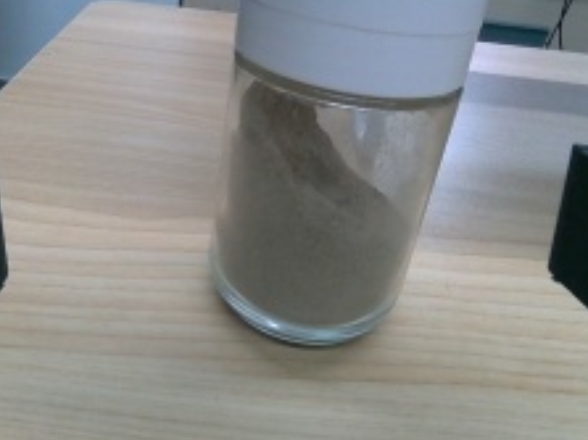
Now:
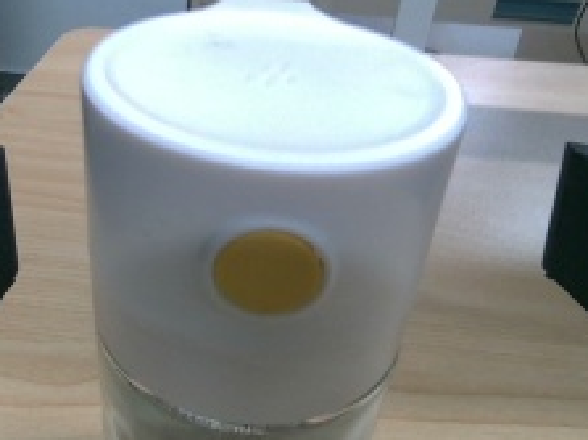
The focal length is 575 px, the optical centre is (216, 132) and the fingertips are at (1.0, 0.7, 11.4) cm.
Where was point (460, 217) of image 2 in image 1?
[465, 139]
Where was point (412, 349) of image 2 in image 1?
[434, 212]
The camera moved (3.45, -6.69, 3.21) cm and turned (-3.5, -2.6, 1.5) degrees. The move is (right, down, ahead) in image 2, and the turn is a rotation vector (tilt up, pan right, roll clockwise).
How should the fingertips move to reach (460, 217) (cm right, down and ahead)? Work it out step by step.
In image 1: (465, 139)
Lens distortion: small
Without the rotation = (465, 139) rotated by (3.5, 2.6, -1.5) degrees = (497, 97)
Parallax in y = 97 - 217 = -120 px
Pixels from centre = 97 - 132 = -35 px
Depth = (focal length · move down - pixels from centre · move ahead) / parallax = (575 · (-6.69) - (-35) · 3.21) / (-120) = (-3846.75 - (-112.35)) / (-120) = -3734.4 / (-120) = 31.1 cm
Right of the camera = (x - centre x) · depth / focal length = (460 - 216) · 31.1 / 575 = 13.2 cm
Down from the camera = (y - centre y) · depth / focal length = (217 - 132) · 31.1 / 575 = 4.6 cm
From the fingertips = (right, down, depth) - fingertips = (13.2, 4.6, 31.1) - (1.0, 0.7, 11.4) = (12.2, 3.9, 19.7) cm
If I closed now, would that point be between the fingertips? no
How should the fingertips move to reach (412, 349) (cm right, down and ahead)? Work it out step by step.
In image 1: (434, 212)
Lens distortion: small
Without the rotation = (434, 212) rotated by (3.5, 2.6, -1.5) degrees = (464, 171)
Parallax in y = 171 - 349 = -178 px
Pixels from centre = 171 - 132 = 39 px
Depth = (focal length · move down - pixels from centre · move ahead) / parallax = (575 · (-6.69) - 39 · 3.21) / (-178) = (-3846.75 - 125.19) / (-178) = -3971.94 / (-178) = 22.3 cm
Right of the camera = (x - centre x) · depth / focal length = (412 - 216) · 22.3 / 575 = 7.6 cm
Down from the camera = (y - centre y) · depth / focal length = (349 - 132) · 22.3 / 575 = 8.4 cm
From the fingertips = (right, down, depth) - fingertips = (7.6, 8.4, 22.3) - (1.0, 0.7, 11.4) = (6.6, 7.7, 10.9) cm
If I closed now, would that point be between the fingertips? no
